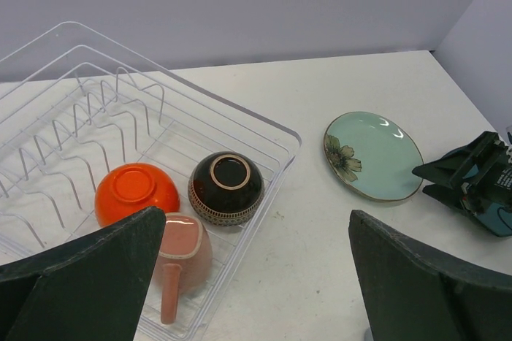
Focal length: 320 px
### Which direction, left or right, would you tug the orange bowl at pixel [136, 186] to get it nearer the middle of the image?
Right.

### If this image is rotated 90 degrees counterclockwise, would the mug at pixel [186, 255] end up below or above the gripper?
Below.

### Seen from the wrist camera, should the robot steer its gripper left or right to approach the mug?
Left.

